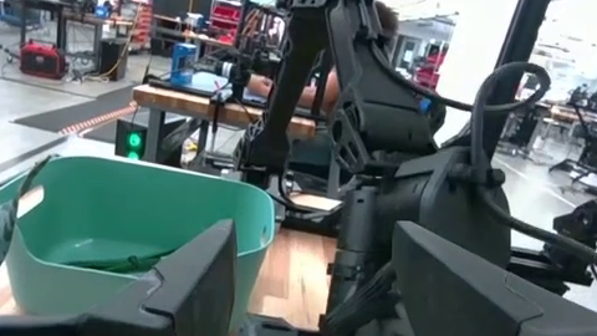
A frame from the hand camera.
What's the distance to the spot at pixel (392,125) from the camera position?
The spot at pixel (392,125) sits about 31.3 cm away.
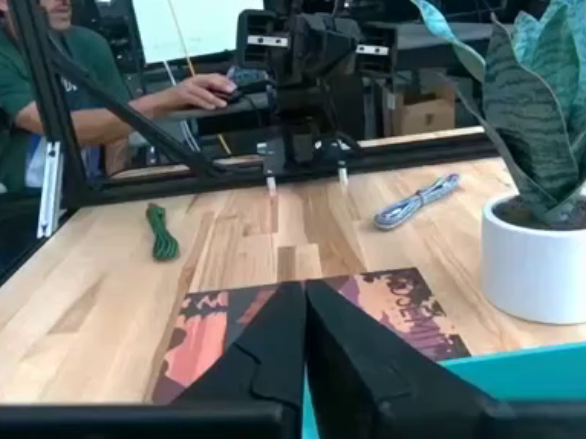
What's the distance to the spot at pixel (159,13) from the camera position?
The spot at pixel (159,13) sits about 308.6 cm away.
